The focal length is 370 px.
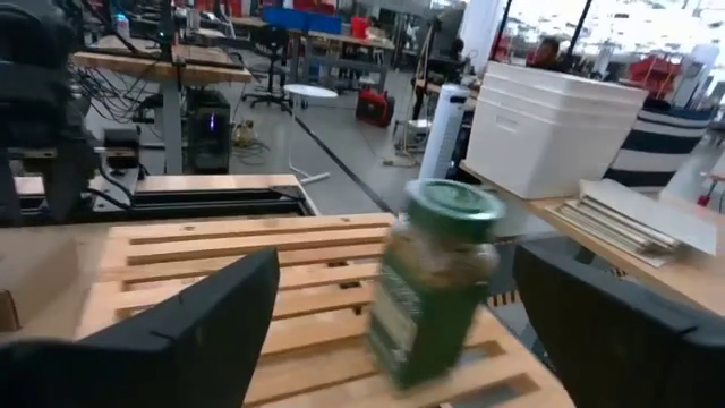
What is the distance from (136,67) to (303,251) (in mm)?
1771

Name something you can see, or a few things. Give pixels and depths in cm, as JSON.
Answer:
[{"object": "jar", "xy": [436, 282], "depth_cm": 16.9}]

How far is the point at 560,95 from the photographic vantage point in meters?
0.840

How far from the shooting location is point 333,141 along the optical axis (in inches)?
138.05

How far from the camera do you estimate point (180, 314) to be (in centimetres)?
6.6

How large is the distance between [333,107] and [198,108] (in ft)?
7.622

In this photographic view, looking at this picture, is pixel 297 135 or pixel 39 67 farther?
pixel 297 135

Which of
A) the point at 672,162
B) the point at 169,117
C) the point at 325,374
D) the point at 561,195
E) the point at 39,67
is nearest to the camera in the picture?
the point at 325,374

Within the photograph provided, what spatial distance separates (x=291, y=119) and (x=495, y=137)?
3.112m

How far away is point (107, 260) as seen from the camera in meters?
0.253

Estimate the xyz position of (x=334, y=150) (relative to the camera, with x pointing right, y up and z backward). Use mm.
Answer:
(-242, 480, -3275)

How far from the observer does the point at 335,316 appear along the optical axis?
0.793 ft

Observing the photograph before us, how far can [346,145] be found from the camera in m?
3.424

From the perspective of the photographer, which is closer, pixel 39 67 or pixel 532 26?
pixel 39 67

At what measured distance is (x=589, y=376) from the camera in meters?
0.076

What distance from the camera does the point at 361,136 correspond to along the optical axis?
3.777 m

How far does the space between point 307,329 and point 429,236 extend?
0.108 m

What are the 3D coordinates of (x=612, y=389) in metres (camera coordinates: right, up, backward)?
(0.048, -0.036, -0.070)
